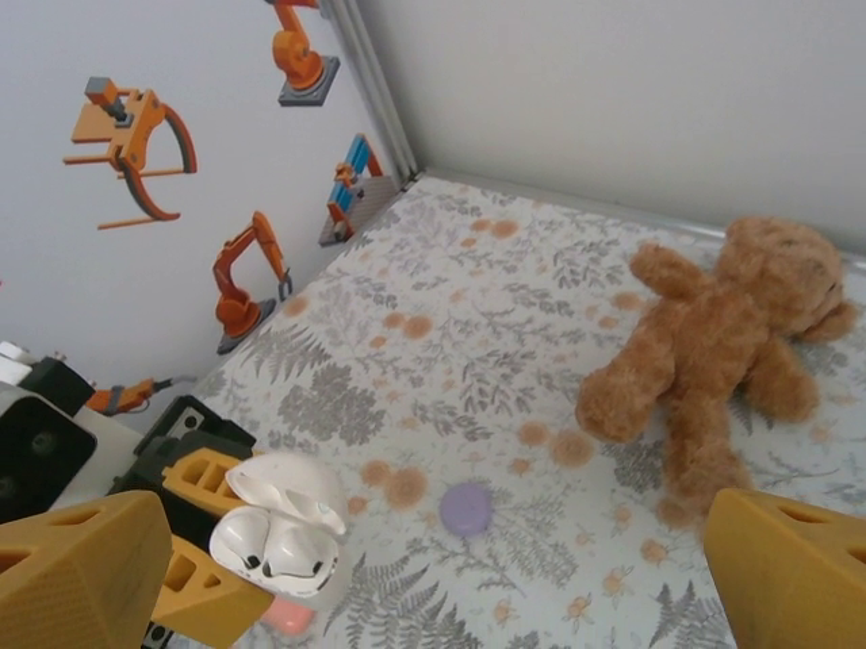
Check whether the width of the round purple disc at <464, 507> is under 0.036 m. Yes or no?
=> No
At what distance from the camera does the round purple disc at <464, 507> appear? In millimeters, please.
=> 499
